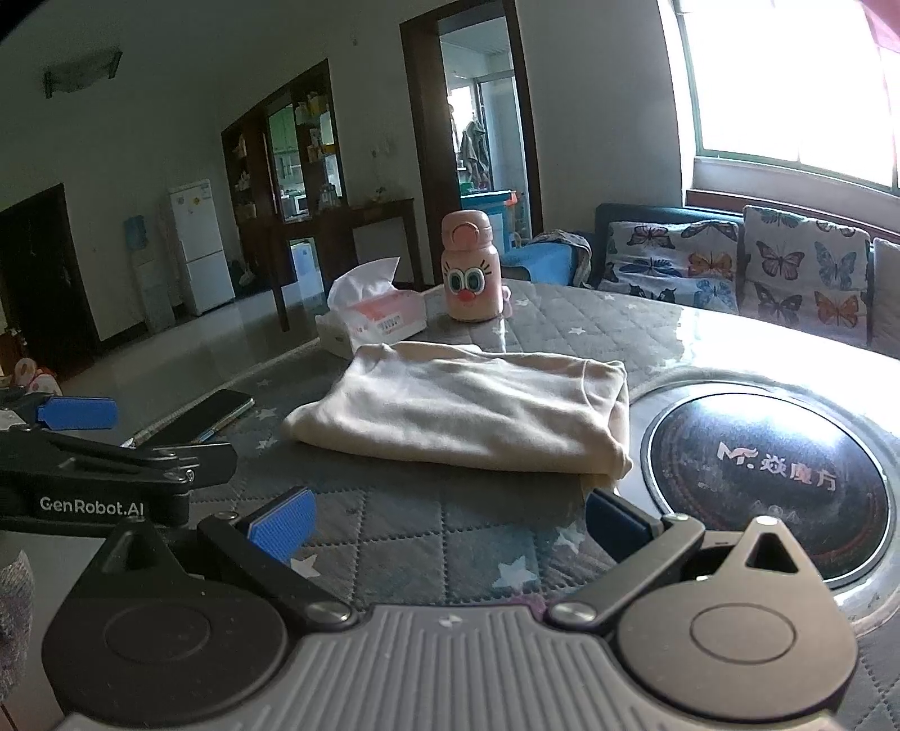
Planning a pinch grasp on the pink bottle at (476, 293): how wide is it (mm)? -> The pink bottle at (476, 293): about 78 millimeters.
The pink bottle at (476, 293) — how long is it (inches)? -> I'd guess 6.1 inches.
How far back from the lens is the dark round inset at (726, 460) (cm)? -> It's roughly 27.3 centimeters from the lens.
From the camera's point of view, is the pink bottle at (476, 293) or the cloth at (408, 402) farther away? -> The pink bottle, by depth.
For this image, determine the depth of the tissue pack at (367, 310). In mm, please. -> Roughly 506 millimeters.
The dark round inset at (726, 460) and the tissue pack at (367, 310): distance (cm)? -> About 42.4 centimeters apart.
